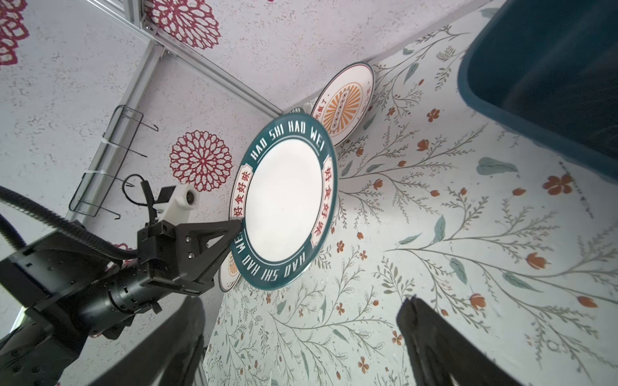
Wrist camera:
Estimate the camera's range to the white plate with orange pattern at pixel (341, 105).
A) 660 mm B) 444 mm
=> B
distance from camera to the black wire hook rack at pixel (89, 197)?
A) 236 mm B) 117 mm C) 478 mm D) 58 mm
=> C
